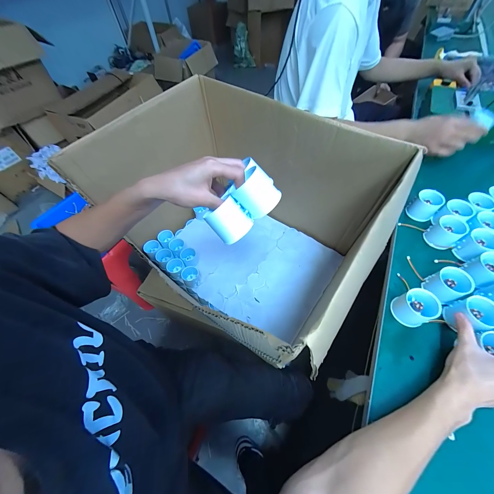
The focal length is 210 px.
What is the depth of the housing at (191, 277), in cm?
68.2
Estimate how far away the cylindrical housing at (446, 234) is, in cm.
45.9
